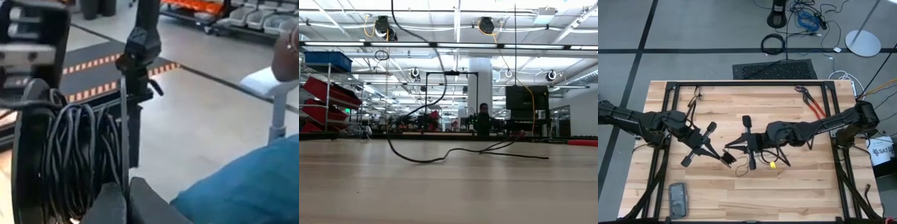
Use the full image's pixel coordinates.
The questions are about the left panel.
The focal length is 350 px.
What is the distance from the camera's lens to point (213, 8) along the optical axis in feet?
13.017

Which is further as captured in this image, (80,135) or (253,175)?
(253,175)

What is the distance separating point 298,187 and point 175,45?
9.983 ft

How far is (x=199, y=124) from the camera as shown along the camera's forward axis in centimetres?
234.8

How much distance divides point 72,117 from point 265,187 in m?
0.750

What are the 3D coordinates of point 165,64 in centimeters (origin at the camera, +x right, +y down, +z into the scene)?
(13.3, -42.6, 327.5)

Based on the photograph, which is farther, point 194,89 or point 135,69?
point 194,89

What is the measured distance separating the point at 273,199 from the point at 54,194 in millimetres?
760

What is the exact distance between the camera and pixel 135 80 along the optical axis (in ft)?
2.843

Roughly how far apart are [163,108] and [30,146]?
242.4 cm

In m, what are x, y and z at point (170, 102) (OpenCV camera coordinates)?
(0.147, -0.068, 2.636)

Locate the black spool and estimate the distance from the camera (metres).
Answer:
(30, 193), 0.122 metres

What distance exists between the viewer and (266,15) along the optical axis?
361.9 cm

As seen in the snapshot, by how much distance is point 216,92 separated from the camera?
277.2 centimetres

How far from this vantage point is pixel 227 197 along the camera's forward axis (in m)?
0.770

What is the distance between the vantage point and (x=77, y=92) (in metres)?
2.660

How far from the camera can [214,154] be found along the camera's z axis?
80.54 inches

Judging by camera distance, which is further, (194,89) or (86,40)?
(86,40)
